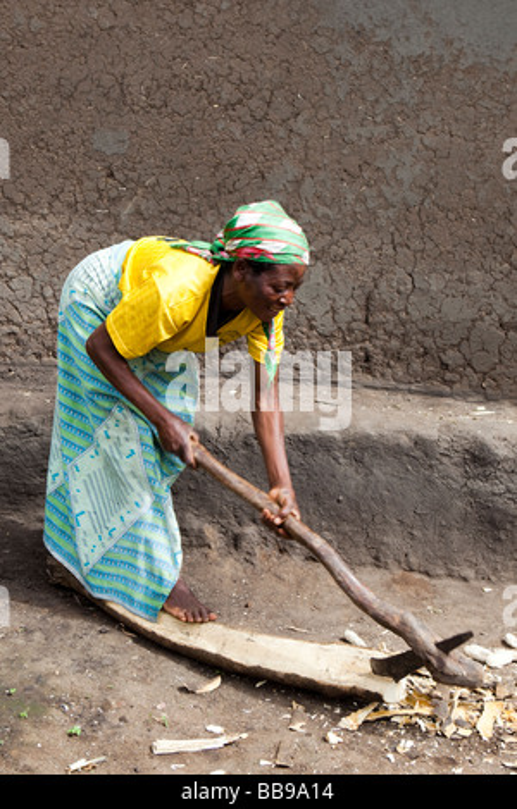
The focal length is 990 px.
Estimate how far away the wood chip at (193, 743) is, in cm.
296.9
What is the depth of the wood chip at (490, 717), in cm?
308.4
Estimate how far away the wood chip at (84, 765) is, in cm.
286.5
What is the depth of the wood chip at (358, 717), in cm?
307.6
